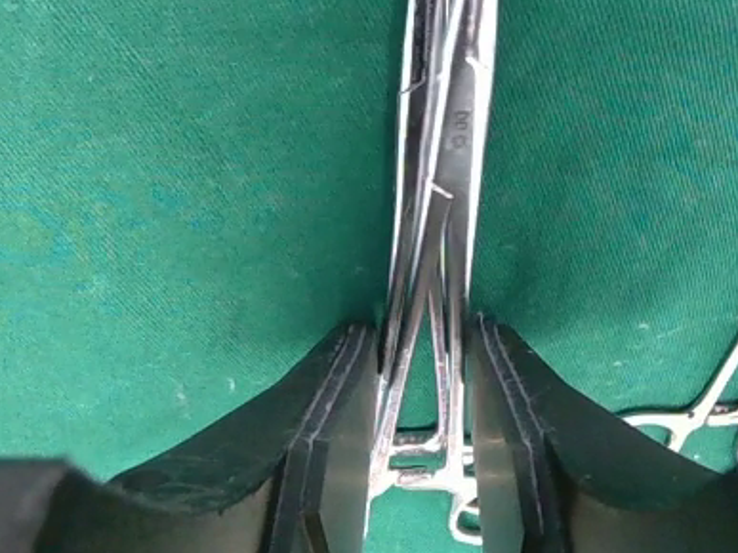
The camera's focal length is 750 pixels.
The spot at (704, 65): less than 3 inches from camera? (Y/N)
N
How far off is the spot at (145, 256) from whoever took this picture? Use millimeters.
131 millimeters
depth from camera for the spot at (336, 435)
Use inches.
3.7 inches
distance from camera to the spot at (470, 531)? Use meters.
0.196 meters
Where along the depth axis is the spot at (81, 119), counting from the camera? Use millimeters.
113 millimeters
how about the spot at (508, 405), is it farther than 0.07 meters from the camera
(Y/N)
Y
